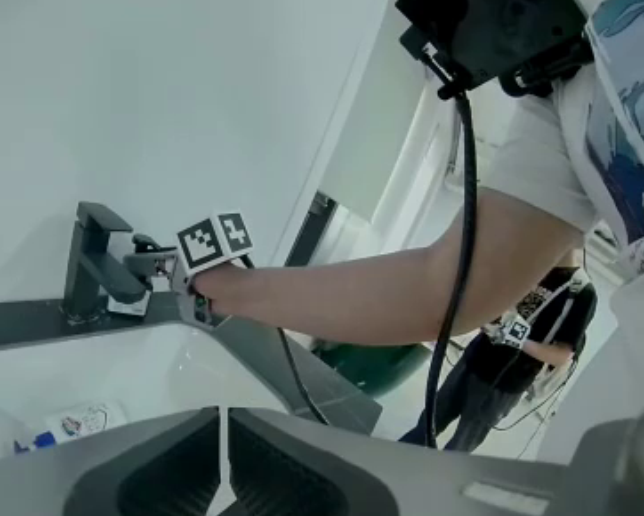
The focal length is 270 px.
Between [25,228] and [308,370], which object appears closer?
[25,228]

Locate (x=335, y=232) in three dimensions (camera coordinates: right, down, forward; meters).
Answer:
(0.126, -0.237, 2.559)

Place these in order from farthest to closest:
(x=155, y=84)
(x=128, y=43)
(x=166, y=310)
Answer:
(x=166, y=310)
(x=155, y=84)
(x=128, y=43)

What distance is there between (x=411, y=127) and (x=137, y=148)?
2254 mm

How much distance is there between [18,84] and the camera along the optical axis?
157 mm

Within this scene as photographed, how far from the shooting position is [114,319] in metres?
0.338

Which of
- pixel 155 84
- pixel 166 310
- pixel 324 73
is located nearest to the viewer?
pixel 155 84

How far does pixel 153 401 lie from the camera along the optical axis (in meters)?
0.362

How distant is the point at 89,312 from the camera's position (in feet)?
0.968

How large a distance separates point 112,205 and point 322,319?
0.370 meters

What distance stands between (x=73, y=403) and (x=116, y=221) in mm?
286

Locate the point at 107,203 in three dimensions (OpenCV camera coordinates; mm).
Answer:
(-330, -97, 333)

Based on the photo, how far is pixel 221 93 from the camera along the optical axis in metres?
0.440

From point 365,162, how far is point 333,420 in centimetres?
149.5

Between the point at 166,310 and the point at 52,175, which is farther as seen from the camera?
the point at 166,310

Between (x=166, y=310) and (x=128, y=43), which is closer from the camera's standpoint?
(x=128, y=43)

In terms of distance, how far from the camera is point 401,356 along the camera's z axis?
73.08 inches

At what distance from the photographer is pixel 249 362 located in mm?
444

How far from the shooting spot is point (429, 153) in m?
2.880

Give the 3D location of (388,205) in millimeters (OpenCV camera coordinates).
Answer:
(555, -429, 2311)

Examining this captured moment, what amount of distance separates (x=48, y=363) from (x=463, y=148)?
4.192 metres

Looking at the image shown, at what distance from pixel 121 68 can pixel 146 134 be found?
11.0 centimetres

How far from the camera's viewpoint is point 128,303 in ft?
0.809
